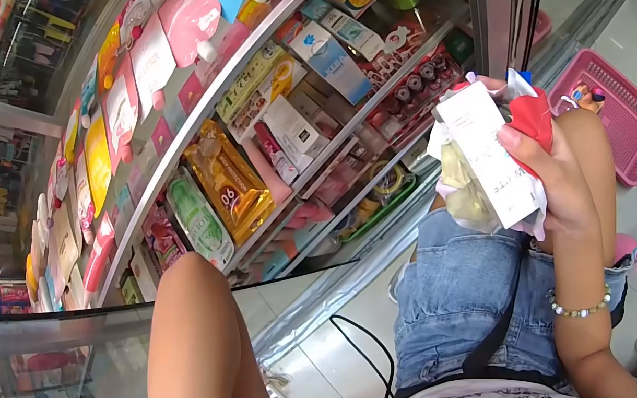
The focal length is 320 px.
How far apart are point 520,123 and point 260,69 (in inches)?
14.74

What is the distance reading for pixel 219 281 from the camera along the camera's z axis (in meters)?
0.24

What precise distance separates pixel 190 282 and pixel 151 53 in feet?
0.72

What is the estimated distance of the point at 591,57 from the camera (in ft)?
1.66

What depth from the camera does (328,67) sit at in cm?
30.3

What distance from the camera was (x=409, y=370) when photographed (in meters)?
0.39

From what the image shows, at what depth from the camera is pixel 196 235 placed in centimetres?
48.9

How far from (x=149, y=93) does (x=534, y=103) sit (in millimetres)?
313

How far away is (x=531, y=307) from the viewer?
32.8 cm

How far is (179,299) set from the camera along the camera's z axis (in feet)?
0.65

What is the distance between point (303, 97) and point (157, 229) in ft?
1.13

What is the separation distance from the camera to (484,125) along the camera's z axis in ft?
0.64

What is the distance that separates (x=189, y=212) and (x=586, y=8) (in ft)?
3.52

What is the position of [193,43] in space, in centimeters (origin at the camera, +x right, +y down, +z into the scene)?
(-10.7, -12.3, 22.8)

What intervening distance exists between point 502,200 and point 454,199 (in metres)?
0.04

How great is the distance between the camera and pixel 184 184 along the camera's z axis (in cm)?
49.9

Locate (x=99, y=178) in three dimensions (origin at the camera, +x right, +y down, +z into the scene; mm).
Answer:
(-249, -18, 299)

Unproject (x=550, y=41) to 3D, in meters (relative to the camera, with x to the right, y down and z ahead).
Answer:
(0.586, -0.412, 0.594)
